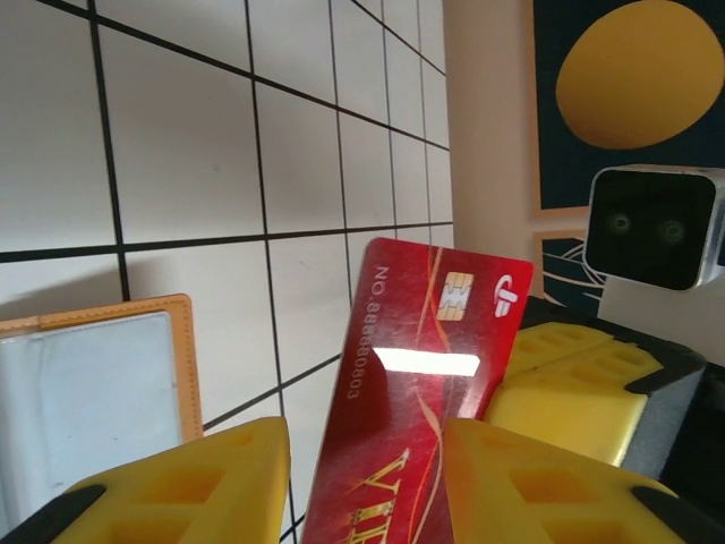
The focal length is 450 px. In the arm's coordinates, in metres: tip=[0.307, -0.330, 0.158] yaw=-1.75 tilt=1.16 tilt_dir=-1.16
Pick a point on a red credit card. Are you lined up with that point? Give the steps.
Red credit card: pixel (436, 316)
Going straight down, the gripper lands at: (347, 434)
Gap right in the image ≈ 0.010 m
Gap up in the image ≈ 0.025 m
Image right, in the arm's axes = (cos(yaw), sin(yaw)) = (cos(-1.75), sin(-1.75)) = (-0.178, -0.984)
Image up, in the arm's axes = (-sin(yaw), cos(yaw)) = (0.984, -0.178)
Move = gap right × image right + gap up × image up = 0.010 × (-0.178, -0.984) + 0.025 × (0.984, -0.178) = (0.023, -0.014) m
New position = tip + move = (0.307, -0.330) + (0.023, -0.014) = (0.330, -0.344) m
Length of the move = √(0.023² + (-0.014)²) = 0.027 m
Lined up (within 0.02 m)? 0.027 ≥ 0.02, so no
